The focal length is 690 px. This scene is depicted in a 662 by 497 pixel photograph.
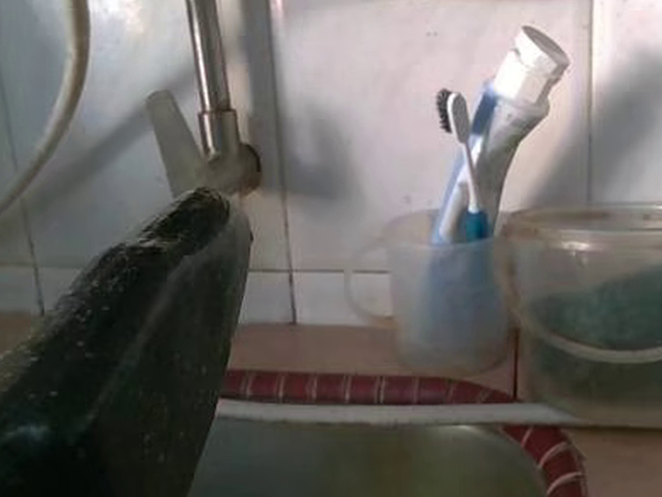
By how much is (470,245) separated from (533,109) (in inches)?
3.21

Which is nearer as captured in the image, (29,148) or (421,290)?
(421,290)

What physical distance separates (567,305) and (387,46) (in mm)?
188

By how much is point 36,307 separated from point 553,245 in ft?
1.234

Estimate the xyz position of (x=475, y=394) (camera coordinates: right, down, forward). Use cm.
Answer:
(7.6, 7.7, 36.3)

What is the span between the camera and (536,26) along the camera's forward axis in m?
0.370

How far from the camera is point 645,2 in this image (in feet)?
1.155

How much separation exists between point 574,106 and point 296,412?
0.231 m

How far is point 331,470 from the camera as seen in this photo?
1.266 ft

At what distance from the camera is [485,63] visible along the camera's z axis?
385 mm

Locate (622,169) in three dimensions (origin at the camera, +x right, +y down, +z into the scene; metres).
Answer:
(0.170, -0.046, 0.383)

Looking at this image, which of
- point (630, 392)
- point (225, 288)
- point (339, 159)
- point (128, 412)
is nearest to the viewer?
point (128, 412)

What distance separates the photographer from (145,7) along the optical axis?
427 millimetres

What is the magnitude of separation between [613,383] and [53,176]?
375 millimetres

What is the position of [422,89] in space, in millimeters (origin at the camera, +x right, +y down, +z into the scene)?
(54, -95, 399)

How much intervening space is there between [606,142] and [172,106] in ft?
0.799

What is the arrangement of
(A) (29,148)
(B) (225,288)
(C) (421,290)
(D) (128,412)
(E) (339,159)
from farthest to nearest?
1. (A) (29,148)
2. (E) (339,159)
3. (C) (421,290)
4. (B) (225,288)
5. (D) (128,412)

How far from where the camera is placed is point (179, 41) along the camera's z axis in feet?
1.404

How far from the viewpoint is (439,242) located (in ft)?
1.178

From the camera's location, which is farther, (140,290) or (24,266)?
(24,266)

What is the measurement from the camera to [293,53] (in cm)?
41.2

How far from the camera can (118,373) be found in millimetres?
64

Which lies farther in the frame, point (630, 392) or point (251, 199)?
point (251, 199)
